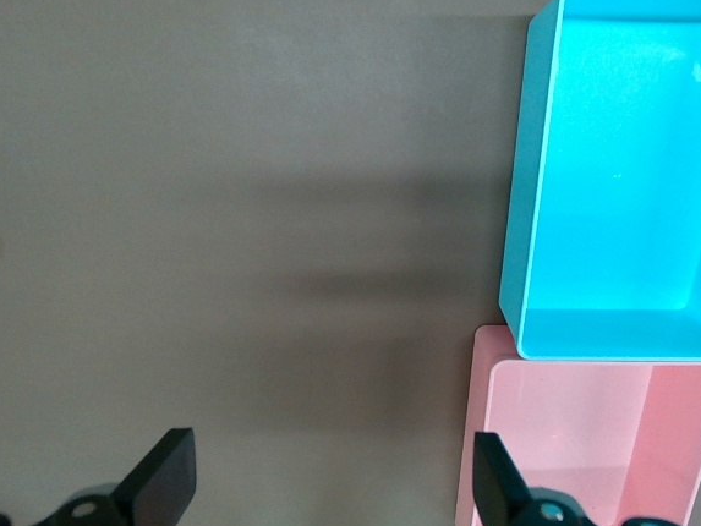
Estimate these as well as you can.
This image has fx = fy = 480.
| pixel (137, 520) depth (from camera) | 11.4 centimeters |
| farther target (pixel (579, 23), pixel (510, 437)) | Pixel (510, 437) |
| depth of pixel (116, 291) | 52.9 centimeters |
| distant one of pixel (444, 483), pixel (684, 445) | Pixel (444, 483) |
